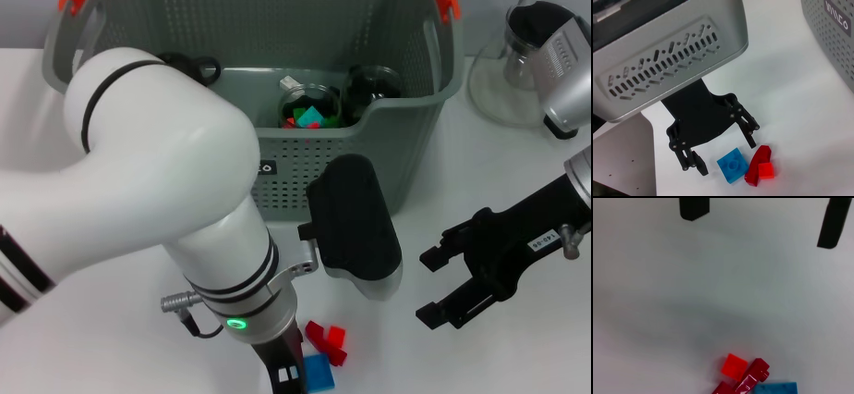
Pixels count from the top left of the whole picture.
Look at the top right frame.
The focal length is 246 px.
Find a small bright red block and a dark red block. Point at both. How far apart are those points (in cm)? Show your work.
Small bright red block: pixel (766, 170), depth ≈ 28.6 cm
Dark red block: pixel (756, 165), depth ≈ 29.1 cm
Gap across the image ≈ 1.2 cm
Depth gap = 29.1 − 28.6 = 0.5 cm
Total distance = √(gap across the image² + depth gap²) = √(1.2² + 0.5²) = 1.3 cm
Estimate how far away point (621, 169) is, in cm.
87.2
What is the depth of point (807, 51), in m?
0.370
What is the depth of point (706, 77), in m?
0.418
